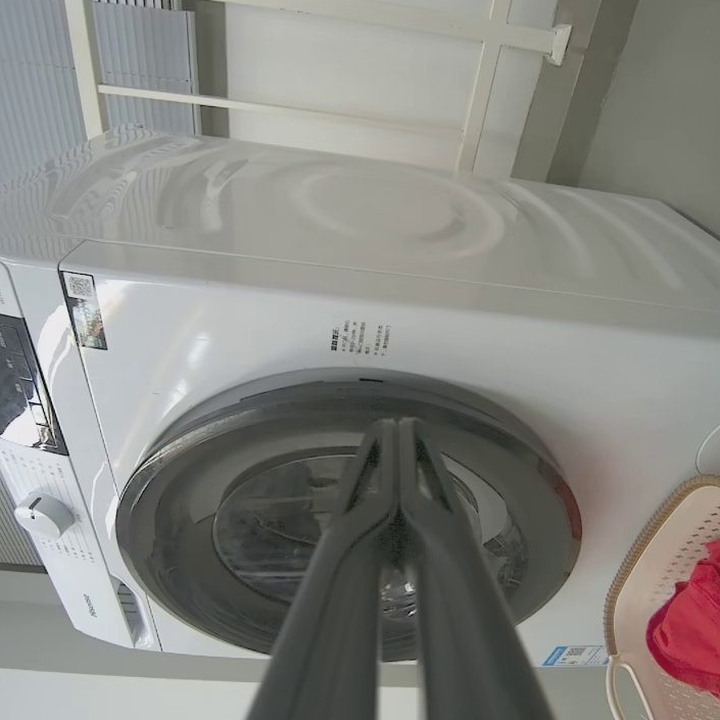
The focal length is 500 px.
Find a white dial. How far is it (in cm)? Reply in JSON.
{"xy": [44, 516], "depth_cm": 52.8}
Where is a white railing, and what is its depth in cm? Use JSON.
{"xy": [489, 29], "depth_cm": 100.5}
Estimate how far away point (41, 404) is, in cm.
45.7
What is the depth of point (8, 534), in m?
1.783
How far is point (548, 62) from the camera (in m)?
1.053
